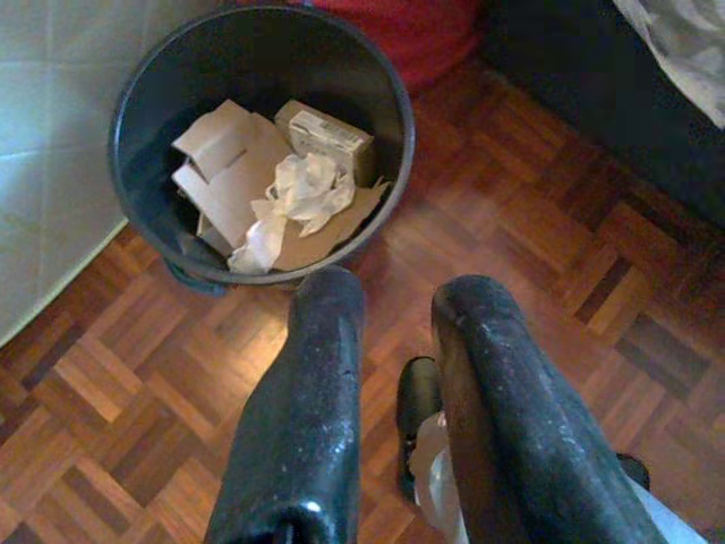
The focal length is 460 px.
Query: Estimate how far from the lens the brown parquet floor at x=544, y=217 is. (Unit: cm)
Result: 69.7 cm
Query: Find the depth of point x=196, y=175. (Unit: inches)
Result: 20.3 in
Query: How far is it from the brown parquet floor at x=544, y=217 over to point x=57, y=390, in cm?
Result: 76.3 cm
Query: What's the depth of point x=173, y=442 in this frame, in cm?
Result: 64.6 cm
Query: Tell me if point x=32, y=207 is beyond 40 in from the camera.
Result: No
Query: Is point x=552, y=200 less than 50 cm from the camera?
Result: No
